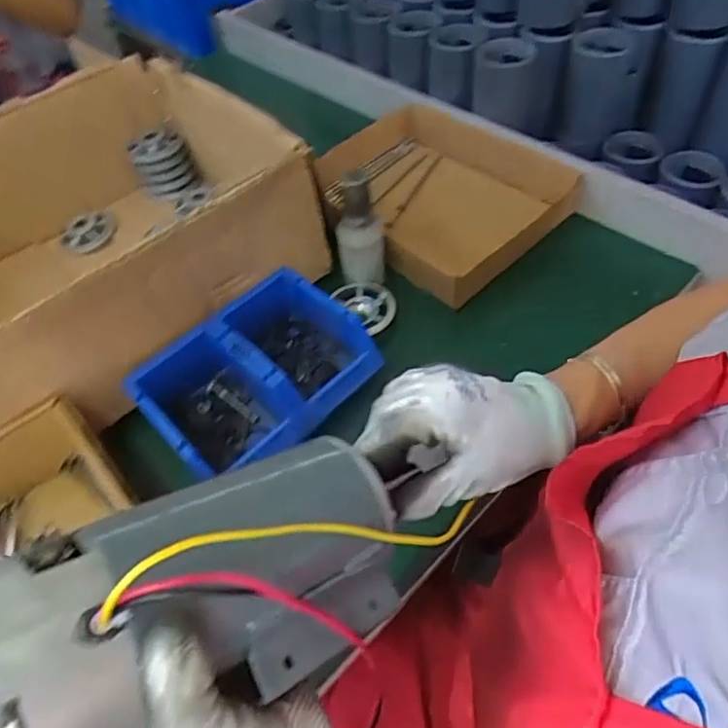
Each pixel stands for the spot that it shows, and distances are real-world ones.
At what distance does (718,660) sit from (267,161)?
62.3cm

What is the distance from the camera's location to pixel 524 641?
10.89 inches

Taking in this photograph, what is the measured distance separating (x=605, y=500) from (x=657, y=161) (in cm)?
66.5

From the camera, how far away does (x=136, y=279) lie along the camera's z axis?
1.703 feet

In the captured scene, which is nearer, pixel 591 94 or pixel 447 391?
pixel 447 391

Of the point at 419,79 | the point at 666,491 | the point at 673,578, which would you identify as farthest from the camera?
the point at 419,79

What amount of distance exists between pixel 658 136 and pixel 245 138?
22.46 inches

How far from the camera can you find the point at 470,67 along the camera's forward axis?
0.774m

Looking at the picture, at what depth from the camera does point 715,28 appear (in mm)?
789

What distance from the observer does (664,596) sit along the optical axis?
22.8 cm

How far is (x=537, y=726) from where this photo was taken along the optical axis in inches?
9.46

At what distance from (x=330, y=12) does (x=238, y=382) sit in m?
0.664

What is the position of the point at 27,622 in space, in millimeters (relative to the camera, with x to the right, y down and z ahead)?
(-117, 88, 201)

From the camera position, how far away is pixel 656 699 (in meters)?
0.205

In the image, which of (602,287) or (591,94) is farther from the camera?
(591,94)

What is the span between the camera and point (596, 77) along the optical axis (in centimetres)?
75.9

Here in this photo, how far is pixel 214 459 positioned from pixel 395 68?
2.036 ft

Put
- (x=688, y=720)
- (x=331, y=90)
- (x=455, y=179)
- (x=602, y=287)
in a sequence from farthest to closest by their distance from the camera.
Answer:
(x=331, y=90) > (x=455, y=179) > (x=602, y=287) > (x=688, y=720)

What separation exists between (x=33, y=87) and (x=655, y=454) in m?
1.125

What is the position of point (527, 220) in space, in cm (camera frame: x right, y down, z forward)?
(21.6, -19.3, 75.4)

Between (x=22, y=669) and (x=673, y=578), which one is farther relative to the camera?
(x=673, y=578)

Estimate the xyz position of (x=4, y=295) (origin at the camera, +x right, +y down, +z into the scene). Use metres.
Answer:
(-0.457, -0.088, 0.706)

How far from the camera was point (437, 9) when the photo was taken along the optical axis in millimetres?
821
